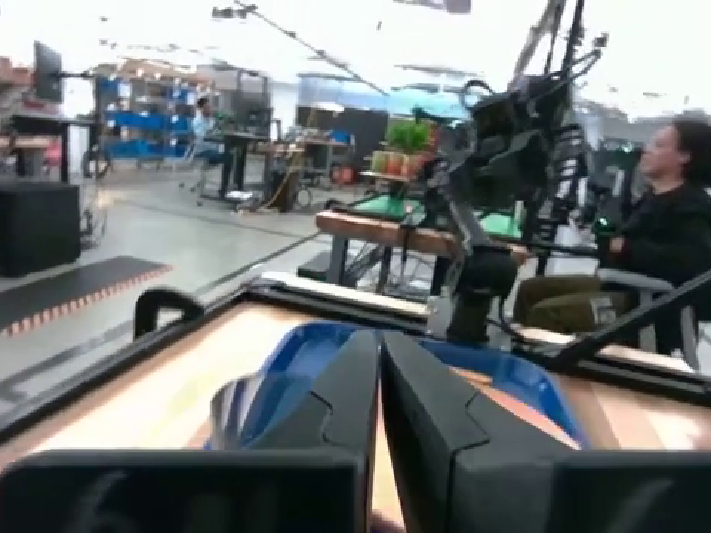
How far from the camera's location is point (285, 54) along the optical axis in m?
5.065

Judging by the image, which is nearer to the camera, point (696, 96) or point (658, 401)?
point (658, 401)

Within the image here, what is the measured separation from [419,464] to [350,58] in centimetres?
536.6

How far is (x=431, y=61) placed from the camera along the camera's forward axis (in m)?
4.834

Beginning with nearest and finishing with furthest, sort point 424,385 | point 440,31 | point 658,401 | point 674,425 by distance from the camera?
point 424,385
point 674,425
point 658,401
point 440,31

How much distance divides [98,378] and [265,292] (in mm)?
343

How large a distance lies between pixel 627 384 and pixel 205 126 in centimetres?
540.9

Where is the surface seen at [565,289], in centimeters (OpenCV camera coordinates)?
(90.1, 9.9, 209.6)

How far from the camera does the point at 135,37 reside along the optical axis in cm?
474.2

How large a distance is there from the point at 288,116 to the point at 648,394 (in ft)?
16.486

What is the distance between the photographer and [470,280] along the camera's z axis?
2.333 feet

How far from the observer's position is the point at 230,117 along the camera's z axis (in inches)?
209.16

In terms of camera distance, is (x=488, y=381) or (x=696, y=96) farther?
(x=696, y=96)

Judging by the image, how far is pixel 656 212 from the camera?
177.5cm

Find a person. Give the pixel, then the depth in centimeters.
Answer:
(670, 222), 176.1 centimeters

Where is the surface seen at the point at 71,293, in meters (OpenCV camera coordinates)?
(-1.625, 0.156, 2.667)

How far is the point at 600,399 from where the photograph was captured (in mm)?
630

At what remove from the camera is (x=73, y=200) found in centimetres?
310.4
